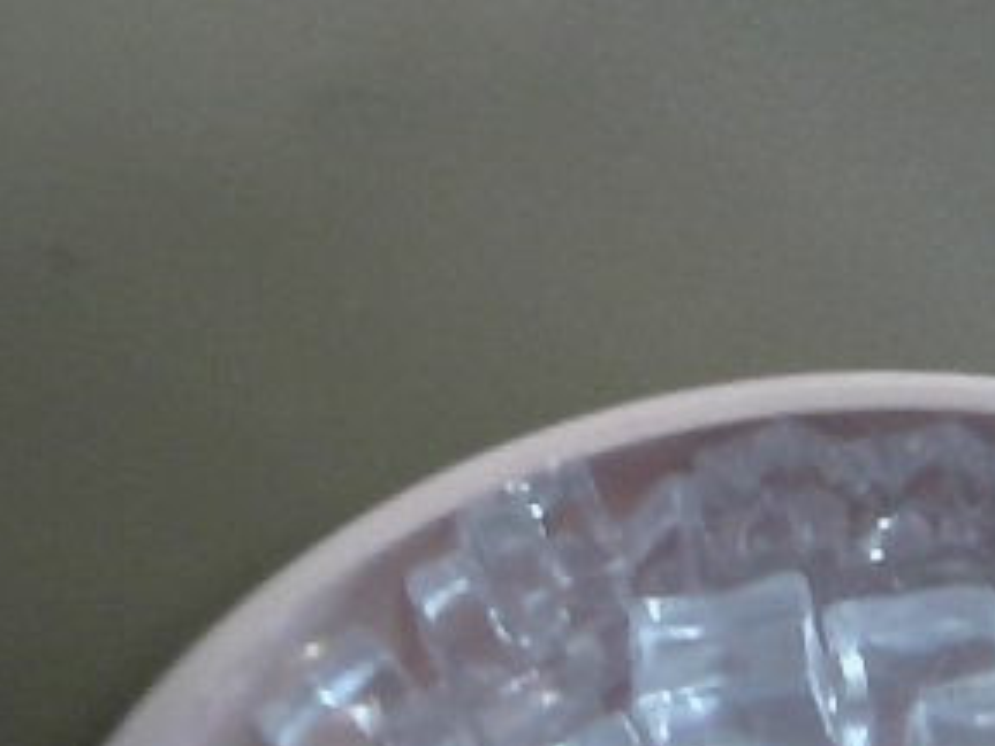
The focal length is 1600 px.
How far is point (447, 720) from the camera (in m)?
0.214
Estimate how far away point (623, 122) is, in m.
0.254
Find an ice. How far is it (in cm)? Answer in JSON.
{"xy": [727, 661], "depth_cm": 20.6}
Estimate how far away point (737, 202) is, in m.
0.255
